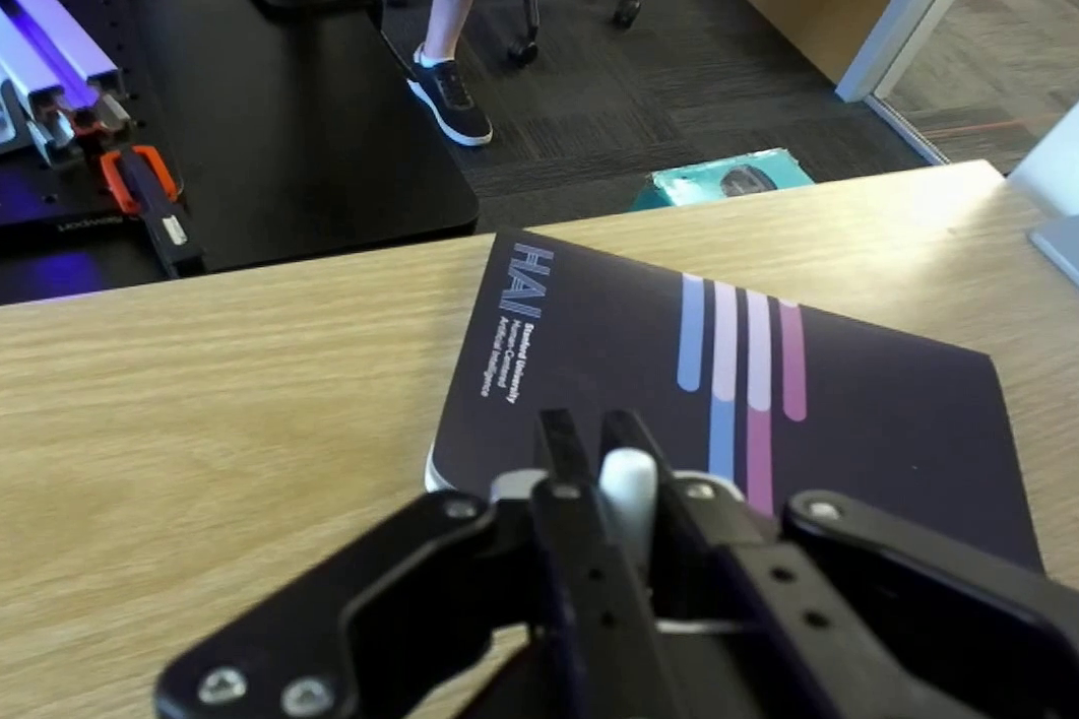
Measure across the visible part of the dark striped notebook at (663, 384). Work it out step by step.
True size ~ 21.5 cm
Endpoints: (459, 358), (1010, 430)
Apparent size = sqrt((1010 - 459)**2 + (430 - 358)**2) = 556 px
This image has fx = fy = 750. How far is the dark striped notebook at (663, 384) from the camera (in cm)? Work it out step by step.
Distance = focal length * true size / apparent size = 750 * 21.5 / 556 = 29.0 cm
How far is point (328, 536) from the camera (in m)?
0.236
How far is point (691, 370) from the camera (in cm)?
28.3
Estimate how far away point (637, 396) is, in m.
0.272
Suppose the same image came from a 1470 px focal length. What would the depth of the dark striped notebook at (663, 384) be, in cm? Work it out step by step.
Distance = focal length * true size / apparent size = 1470 * 21.5 / 556 = 56.8 cm
